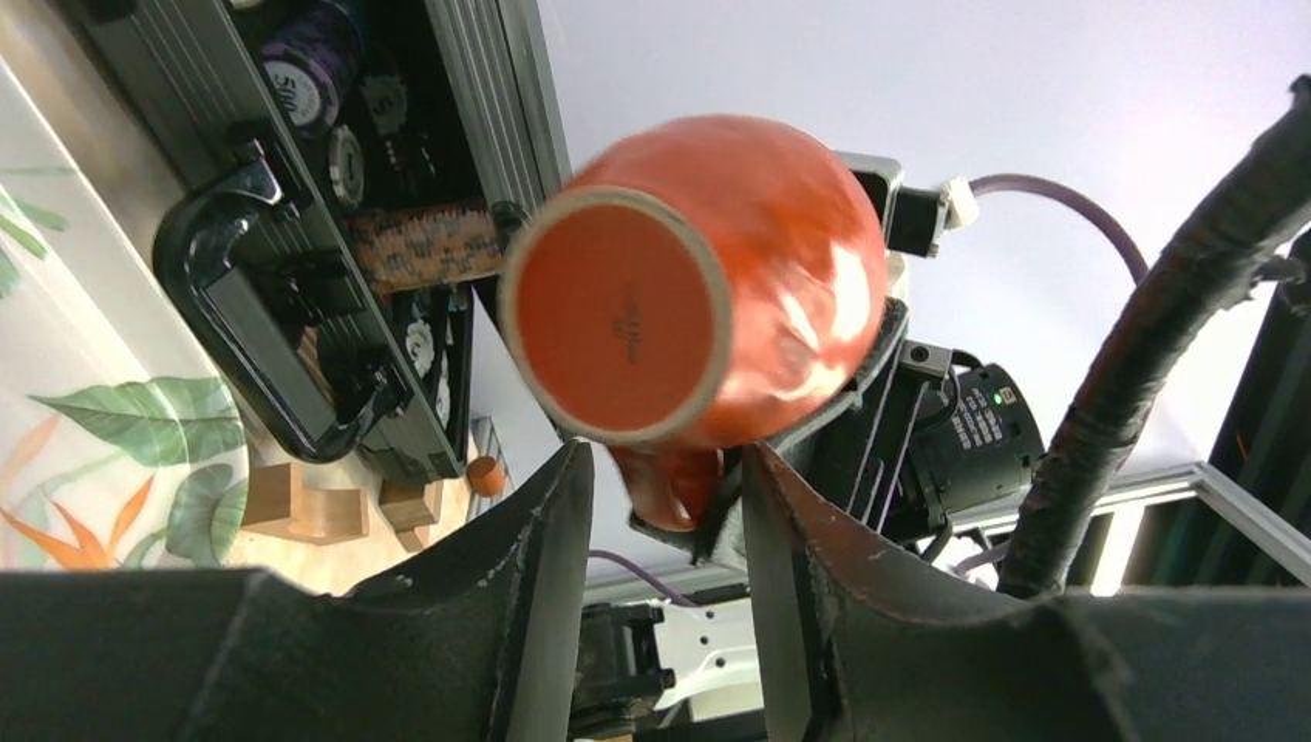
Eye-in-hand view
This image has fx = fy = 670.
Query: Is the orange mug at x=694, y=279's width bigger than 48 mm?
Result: Yes
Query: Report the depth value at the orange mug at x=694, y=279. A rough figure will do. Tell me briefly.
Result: The orange mug at x=694, y=279 sits about 101 mm away.
